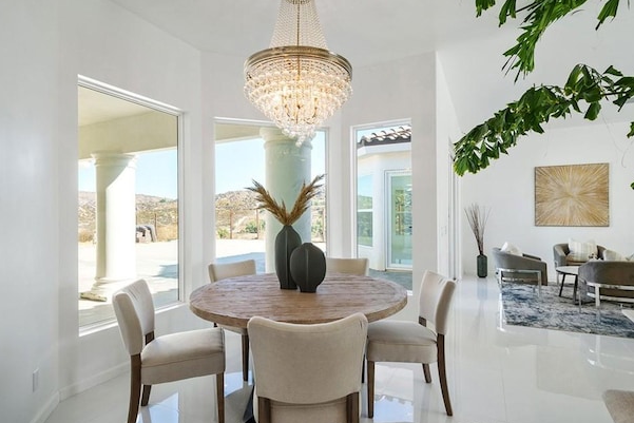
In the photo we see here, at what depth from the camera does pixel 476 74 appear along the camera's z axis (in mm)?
4473

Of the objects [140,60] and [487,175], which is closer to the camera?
[140,60]

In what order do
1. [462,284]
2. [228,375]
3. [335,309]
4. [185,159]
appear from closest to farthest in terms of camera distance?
[335,309] < [228,375] < [185,159] < [462,284]

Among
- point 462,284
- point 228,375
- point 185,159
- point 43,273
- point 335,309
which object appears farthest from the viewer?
point 462,284

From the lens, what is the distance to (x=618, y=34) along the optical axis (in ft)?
11.4

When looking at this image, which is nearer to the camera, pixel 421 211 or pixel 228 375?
pixel 228 375

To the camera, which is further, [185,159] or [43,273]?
[185,159]

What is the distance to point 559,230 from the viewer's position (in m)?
6.88

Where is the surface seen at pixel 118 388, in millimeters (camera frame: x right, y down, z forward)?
(-1526, 1366, 2668)

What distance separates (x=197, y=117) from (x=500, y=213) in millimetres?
6386

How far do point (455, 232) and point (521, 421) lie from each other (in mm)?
4463

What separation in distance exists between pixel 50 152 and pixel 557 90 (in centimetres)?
299

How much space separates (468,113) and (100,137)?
5.53 metres

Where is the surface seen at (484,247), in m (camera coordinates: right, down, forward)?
(3.64, 0.78, 7.47)

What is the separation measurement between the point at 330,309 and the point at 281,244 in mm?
735

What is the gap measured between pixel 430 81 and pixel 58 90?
3.52 meters

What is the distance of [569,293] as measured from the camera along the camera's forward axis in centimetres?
551

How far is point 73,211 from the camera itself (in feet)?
8.75

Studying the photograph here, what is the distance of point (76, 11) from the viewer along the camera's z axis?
268 centimetres

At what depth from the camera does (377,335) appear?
2.28 m

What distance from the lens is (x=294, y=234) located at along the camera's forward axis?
8.21 feet

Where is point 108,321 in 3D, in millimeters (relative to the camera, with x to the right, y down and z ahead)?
(-1791, 942, 2978)

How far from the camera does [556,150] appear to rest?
6.90 m
